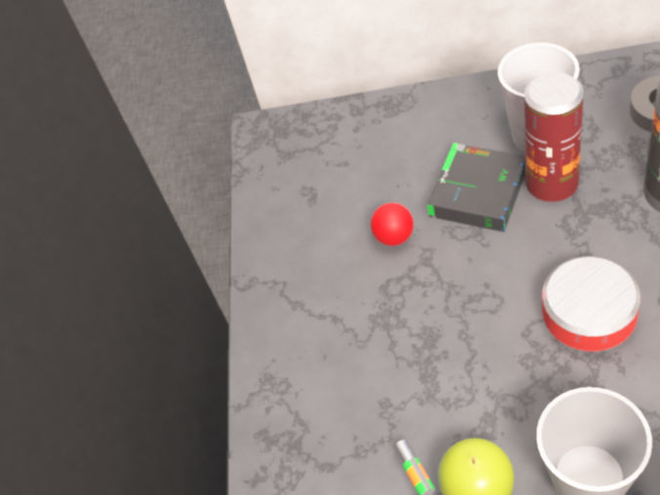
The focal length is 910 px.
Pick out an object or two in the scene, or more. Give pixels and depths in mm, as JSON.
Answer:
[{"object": "cup", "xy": [593, 442], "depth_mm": 747}, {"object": "can", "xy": [590, 303], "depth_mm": 797}, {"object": "ball", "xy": [392, 224], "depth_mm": 886}, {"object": "battery", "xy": [413, 467], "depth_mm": 759}]

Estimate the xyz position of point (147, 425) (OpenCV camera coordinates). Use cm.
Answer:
(-19.8, 19.4, 100.1)

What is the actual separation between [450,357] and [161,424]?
1.264 ft

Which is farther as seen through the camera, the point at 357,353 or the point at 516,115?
the point at 516,115

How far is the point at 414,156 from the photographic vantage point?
3.232 ft

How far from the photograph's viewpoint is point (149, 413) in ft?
3.324

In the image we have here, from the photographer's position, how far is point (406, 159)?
3.231 feet

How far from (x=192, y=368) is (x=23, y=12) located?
1.739ft

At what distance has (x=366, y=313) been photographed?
0.876 metres

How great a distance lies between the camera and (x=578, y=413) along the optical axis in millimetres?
722

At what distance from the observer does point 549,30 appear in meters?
1.283

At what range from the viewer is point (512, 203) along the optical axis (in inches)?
35.78

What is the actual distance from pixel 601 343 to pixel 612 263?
0.249 feet

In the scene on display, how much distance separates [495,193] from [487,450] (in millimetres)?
289

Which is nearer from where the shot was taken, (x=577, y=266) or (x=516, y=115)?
(x=577, y=266)

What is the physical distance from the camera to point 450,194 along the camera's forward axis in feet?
3.006

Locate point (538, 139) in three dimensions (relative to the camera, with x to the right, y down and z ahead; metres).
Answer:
(0.195, -0.100, 0.845)
